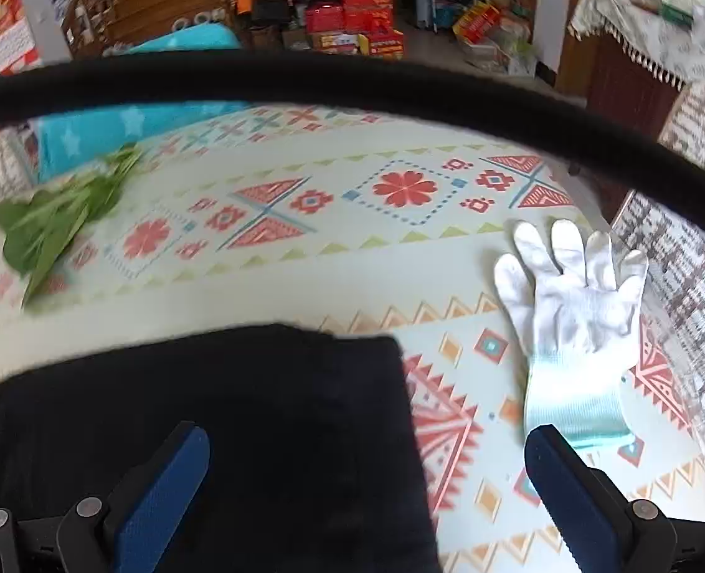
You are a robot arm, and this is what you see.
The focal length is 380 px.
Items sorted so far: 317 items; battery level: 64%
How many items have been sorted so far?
So far, 317 items have been sorted.
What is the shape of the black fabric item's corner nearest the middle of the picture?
The corner is roughly square with a slightly rounded tip.
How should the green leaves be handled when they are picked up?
They should be gripped gently, preferably by the stems, to avoid crushing or tearing them.
the depth at the surface at x=353, y=182?
roughly 0.341m
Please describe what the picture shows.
The picture shows a patterned table surface holding a folded black fabric item, a pale glove and some green leaves, with a bright blue star-patterned fabric and colourful packages in the background.
